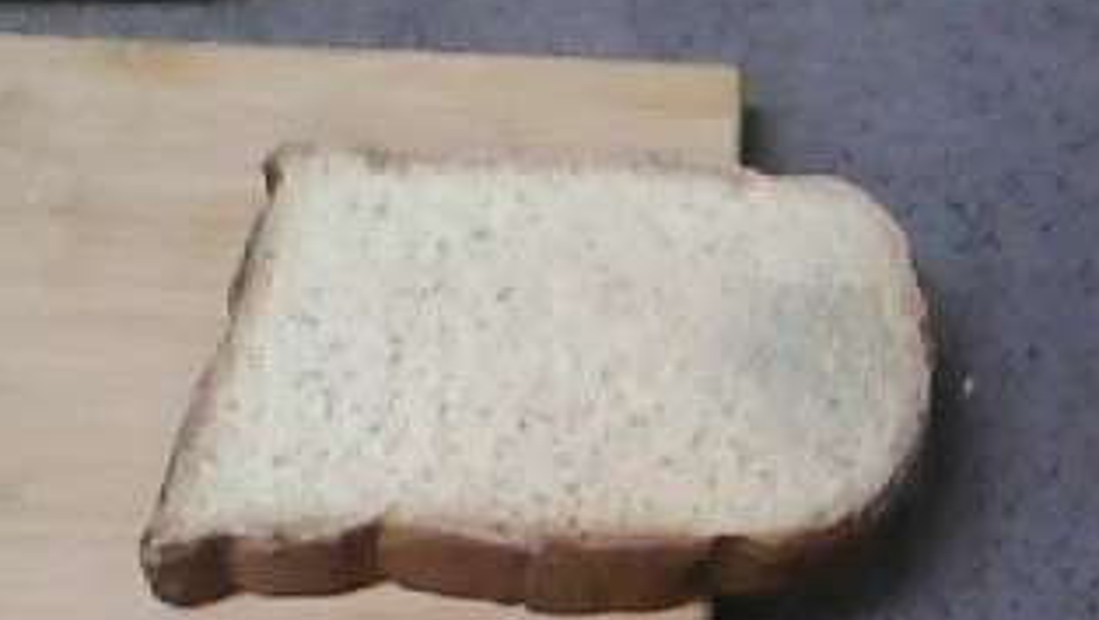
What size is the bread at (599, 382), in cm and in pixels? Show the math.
Real span ~ 13.6 cm
Edge pixels: (204, 375), (925, 389)
Apparent span = sqrt((925 - 204)**2 + (389 - 375)**2) = 721 px
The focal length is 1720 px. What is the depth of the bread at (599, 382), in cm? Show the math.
Distance = focal length * real span / apparent span = 1720 * 13.6 / 721 = 32.4 cm
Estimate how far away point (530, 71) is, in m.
0.412
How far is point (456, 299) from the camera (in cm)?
33.8
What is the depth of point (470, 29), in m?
0.451
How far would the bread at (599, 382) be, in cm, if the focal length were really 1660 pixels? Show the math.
Distance = focal length * real span / apparent span = 1660 * 13.6 / 721 = 31.3 cm
